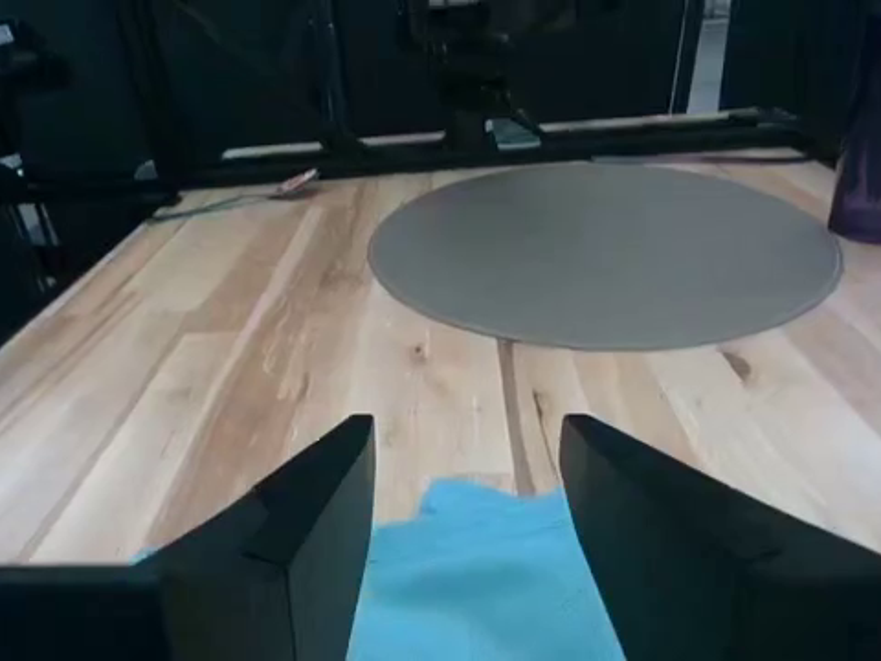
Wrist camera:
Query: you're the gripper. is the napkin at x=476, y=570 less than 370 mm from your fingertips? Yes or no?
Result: Yes.
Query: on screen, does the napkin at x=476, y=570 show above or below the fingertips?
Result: Below.
